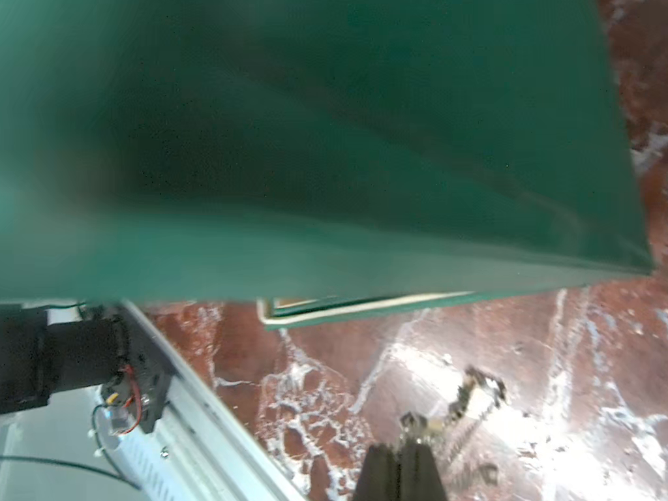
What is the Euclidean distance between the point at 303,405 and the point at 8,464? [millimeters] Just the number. 683
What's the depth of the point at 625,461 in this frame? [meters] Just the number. 0.187
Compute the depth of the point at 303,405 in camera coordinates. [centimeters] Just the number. 33.3
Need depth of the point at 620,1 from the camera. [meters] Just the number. 0.187
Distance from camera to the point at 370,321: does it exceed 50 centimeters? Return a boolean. false
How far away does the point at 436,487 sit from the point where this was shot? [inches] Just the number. 3.1
